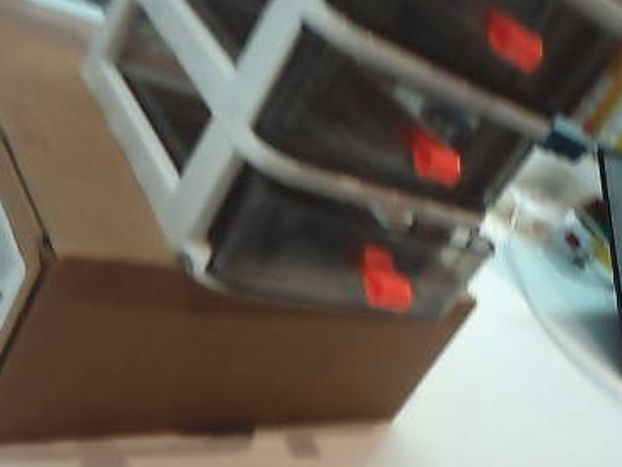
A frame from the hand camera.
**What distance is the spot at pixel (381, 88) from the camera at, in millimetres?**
278

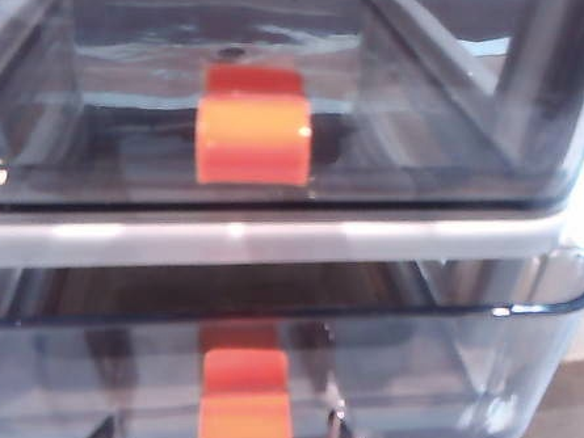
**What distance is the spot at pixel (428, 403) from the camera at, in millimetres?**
133

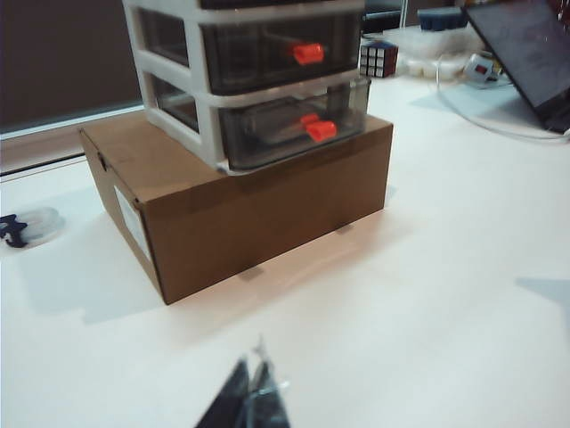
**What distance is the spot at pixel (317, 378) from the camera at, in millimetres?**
255

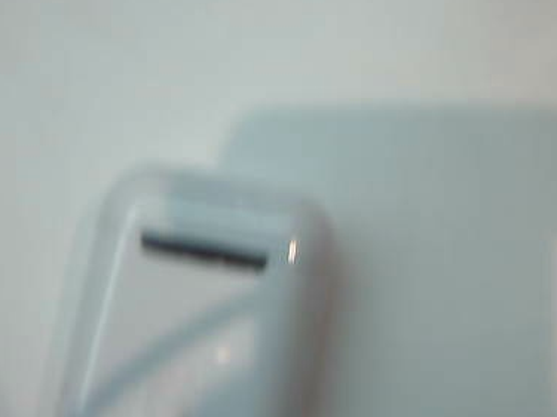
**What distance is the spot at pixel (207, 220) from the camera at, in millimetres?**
124

